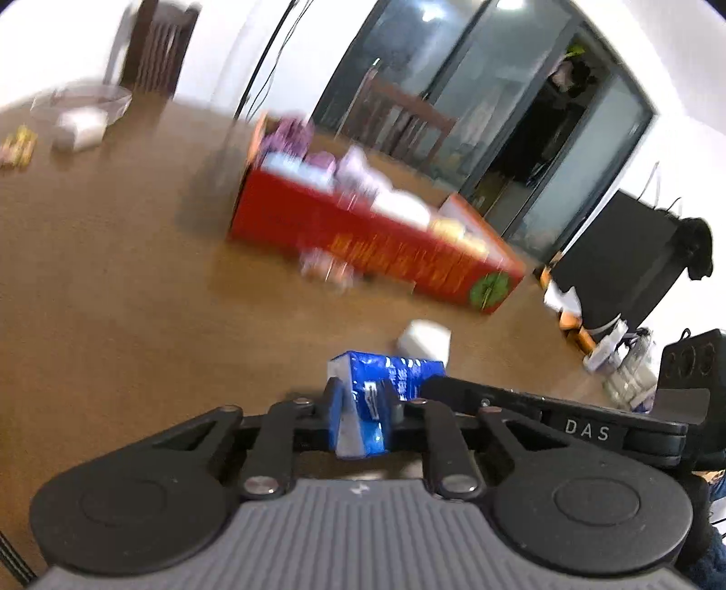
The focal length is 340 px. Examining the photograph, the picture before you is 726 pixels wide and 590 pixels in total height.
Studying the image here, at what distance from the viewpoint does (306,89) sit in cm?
160.8

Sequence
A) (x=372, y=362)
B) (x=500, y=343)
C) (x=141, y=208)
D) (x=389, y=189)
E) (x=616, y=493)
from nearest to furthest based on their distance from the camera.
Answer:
(x=616, y=493)
(x=372, y=362)
(x=141, y=208)
(x=500, y=343)
(x=389, y=189)

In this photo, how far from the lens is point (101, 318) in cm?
15.1

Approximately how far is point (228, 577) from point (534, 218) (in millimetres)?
2878

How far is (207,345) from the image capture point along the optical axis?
0.181m

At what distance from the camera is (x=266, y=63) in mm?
1437

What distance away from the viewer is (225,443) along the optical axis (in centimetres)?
7.5

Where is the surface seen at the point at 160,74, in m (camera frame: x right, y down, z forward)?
(-0.583, -0.663, 0.681)

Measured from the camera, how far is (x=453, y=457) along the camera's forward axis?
0.067 metres

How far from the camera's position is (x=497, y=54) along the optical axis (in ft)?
5.314

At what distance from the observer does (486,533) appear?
4.4 cm

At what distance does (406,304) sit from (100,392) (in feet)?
0.879

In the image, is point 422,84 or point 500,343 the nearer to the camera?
point 500,343

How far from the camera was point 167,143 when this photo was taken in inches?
13.57

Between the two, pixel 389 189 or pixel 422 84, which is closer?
pixel 389 189

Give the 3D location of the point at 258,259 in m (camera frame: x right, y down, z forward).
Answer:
(-0.084, -0.035, 0.264)

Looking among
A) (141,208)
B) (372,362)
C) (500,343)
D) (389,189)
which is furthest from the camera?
(389,189)

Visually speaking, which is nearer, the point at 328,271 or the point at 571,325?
the point at 328,271

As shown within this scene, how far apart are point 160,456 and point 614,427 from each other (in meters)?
0.158

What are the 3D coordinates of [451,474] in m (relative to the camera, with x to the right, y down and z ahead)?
(0.018, 0.034, 0.061)

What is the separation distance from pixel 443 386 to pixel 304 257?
6.62 inches

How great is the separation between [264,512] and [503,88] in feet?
8.075

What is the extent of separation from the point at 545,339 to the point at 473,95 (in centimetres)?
200.5
